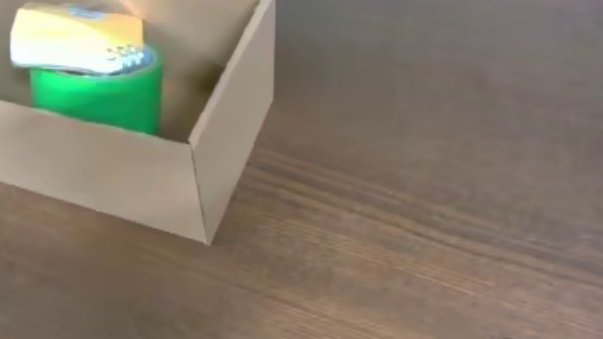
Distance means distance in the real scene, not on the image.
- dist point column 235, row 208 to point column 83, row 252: 10.3 cm.
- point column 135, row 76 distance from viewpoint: 33.6 cm.
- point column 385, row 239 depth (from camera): 35.4 cm.
